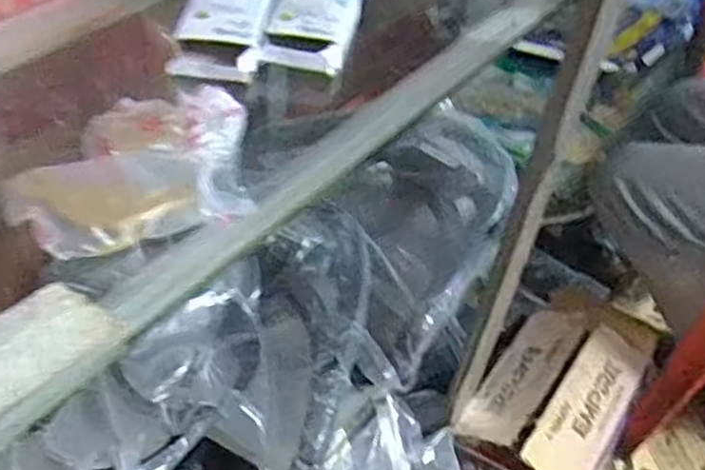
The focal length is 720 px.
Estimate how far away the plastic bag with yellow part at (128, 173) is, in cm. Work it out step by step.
Endpoints: (4, 210), (245, 135)
True size ≈ 14.4 cm
Size in the image = √((245 − 4)² + (210 − 135)²) = 252 px
Distance from the camera = focal length × true size ÷ size in the image = 720 × 14.4 ÷ 252 = 41.1 cm
